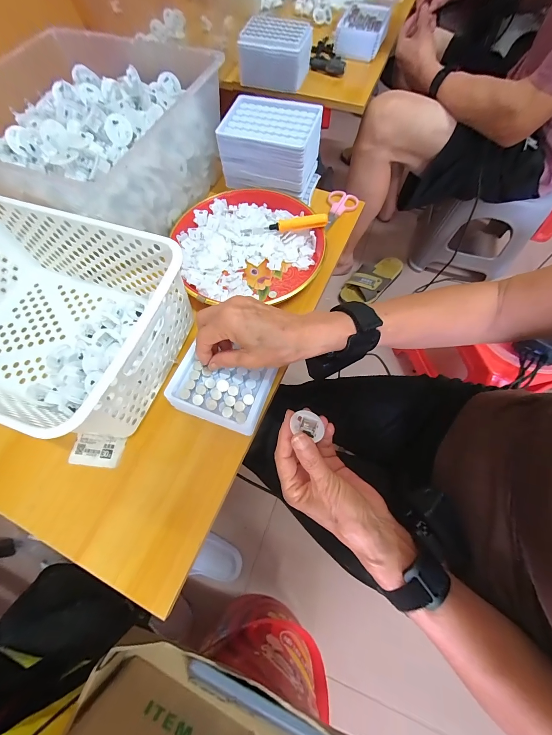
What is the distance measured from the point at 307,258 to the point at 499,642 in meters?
0.441

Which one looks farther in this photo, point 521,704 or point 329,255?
point 329,255

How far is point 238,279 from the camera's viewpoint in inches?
15.06

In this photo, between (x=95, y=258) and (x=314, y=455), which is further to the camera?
(x=95, y=258)

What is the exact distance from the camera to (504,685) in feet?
0.669

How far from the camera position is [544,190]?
71.1cm

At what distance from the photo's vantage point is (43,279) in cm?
40.4

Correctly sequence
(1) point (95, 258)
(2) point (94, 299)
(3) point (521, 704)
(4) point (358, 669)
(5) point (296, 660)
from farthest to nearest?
1. (4) point (358, 669)
2. (5) point (296, 660)
3. (2) point (94, 299)
4. (1) point (95, 258)
5. (3) point (521, 704)

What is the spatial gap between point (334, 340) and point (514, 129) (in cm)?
65.2

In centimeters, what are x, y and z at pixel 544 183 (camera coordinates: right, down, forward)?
(64.6, -44.3, 67.3)

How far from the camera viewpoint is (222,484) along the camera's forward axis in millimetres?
296

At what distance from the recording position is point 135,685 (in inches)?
12.60

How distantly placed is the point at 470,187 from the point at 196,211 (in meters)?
0.716

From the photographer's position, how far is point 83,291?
0.396 meters

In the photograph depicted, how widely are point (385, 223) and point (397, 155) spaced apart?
49.4 cm

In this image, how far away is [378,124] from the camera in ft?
1.958

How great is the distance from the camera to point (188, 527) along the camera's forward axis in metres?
0.280

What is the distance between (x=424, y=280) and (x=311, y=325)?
0.965m

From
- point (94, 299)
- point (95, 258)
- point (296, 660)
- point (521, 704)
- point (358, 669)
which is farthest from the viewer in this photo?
point (358, 669)

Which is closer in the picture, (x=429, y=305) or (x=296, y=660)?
(x=429, y=305)

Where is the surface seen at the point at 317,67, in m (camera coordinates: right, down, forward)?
(0.091, -0.662, 0.617)

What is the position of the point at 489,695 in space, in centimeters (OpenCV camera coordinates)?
(16.1, 24.7, 21.1)

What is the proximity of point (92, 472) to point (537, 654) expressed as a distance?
43.5cm
